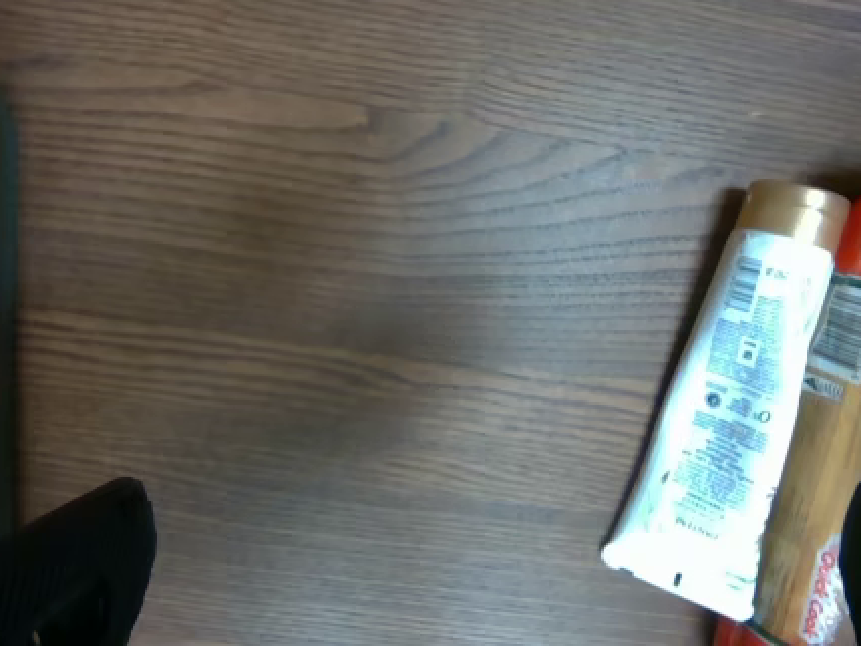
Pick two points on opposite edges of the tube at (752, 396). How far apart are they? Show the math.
True size ≈ 21.3 cm
Edges: (673, 593), (834, 194)
Size in the image = √((834 - 673)² + (593 - 194)²) = 430 px
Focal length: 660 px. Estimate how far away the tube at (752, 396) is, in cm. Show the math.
Depth = focal length · true size / size in the image = 660 · 21.3 / 430 = 32.7 cm
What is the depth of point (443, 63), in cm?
32.7
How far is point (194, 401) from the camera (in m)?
0.328
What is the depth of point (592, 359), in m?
0.343
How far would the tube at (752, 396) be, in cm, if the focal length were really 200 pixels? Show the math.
Depth = focal length · true size / size in the image = 200 · 21.3 / 430 = 9.9 cm
